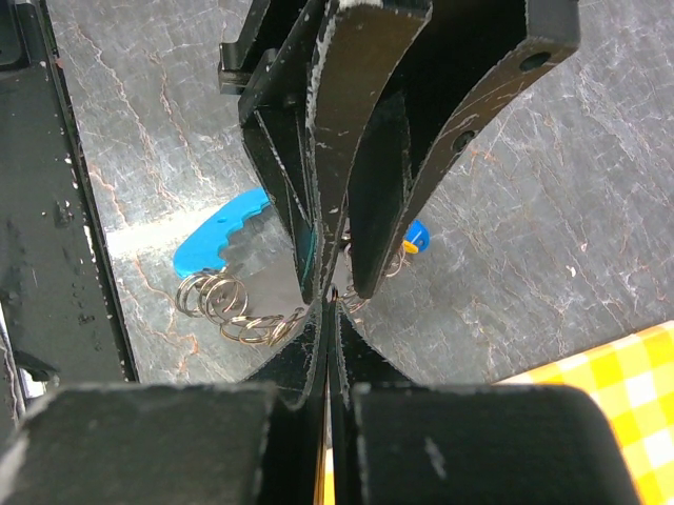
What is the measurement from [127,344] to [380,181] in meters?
0.217

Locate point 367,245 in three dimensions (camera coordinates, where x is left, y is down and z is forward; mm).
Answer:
(-13, -3, 172)

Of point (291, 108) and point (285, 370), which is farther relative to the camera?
point (291, 108)

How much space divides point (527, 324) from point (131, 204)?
1.043ft

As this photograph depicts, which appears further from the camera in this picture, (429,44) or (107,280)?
(107,280)

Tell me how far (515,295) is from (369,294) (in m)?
0.206

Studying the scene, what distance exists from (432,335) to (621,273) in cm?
18.7

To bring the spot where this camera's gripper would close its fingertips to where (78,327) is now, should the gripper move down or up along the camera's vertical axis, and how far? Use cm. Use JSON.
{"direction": "down", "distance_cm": 2.9}

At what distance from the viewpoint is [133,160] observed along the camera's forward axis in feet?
0.973

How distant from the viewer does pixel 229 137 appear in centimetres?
31.2

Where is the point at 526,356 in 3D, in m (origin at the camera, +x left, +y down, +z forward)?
(-0.153, 0.082, 0.329)

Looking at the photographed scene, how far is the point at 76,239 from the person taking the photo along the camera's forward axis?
280 mm

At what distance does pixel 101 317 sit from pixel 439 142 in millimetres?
252

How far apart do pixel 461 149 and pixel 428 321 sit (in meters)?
0.202

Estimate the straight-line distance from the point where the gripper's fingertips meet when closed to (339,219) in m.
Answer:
0.034

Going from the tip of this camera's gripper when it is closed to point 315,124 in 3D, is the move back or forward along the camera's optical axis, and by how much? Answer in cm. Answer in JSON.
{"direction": "back", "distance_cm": 4.0}

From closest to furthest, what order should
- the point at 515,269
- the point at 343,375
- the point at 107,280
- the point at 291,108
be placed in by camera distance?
the point at 343,375 < the point at 291,108 < the point at 107,280 < the point at 515,269

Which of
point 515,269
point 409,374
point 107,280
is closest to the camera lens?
point 107,280

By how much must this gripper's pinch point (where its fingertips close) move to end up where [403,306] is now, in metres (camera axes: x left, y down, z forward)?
(-0.055, 0.020, 0.167)

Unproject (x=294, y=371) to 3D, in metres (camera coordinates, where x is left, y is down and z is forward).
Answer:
(0.009, 0.025, 0.086)

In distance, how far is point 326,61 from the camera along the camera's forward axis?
91mm

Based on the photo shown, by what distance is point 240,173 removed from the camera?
309mm

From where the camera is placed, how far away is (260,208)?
29.4cm

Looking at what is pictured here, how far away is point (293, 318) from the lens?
0.297 metres

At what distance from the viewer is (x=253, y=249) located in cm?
30.2

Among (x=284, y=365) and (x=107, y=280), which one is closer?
(x=284, y=365)

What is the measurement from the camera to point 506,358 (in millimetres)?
325
